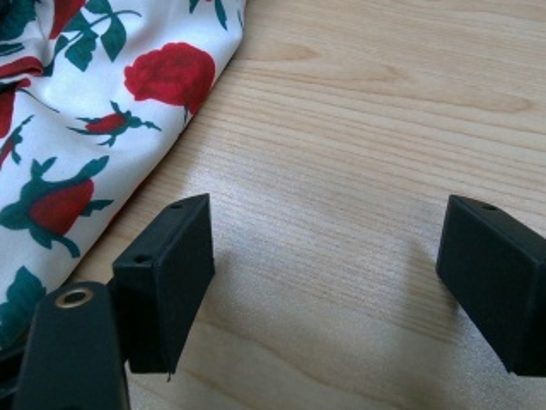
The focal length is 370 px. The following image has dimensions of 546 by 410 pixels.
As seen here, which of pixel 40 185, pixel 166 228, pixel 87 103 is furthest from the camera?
pixel 87 103

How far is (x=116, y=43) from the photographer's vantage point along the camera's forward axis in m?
0.126

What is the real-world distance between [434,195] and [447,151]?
1.9cm

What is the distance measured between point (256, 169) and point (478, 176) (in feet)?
0.239

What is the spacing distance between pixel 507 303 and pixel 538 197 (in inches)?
2.55

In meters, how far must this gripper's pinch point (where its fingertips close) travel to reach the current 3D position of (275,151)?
0.032

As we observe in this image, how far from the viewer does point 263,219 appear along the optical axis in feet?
0.376

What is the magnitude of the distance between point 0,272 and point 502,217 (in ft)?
0.376

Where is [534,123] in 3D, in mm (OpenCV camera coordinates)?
(93, -29, 127)

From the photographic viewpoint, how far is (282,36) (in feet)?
0.511

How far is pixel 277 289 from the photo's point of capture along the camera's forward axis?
0.104 m

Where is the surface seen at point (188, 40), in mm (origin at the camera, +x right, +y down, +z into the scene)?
(-30, -59, 133)

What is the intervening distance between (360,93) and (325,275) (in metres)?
0.073

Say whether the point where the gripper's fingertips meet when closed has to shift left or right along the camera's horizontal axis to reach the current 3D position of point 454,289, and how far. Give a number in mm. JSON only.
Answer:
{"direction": "right", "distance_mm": 31}

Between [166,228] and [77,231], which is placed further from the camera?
[77,231]

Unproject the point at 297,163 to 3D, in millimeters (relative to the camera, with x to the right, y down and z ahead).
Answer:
(8, -14, 124)

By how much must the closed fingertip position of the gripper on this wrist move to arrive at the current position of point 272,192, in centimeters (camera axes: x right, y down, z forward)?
(-1.4, -1.1, 0.7)

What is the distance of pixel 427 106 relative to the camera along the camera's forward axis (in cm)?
13.3

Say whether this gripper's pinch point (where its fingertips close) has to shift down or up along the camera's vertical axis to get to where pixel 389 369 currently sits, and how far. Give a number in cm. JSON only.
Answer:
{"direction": "down", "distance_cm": 3.5}

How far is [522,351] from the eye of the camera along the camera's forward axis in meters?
0.064

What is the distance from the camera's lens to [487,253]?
0.072 meters

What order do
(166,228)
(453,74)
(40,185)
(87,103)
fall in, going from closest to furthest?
(166,228) < (40,185) < (87,103) < (453,74)

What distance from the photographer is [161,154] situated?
11.7cm

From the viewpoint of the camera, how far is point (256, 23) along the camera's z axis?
0.529 feet

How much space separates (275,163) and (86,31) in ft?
0.253

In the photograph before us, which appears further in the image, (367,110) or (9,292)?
(367,110)

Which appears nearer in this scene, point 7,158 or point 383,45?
point 7,158
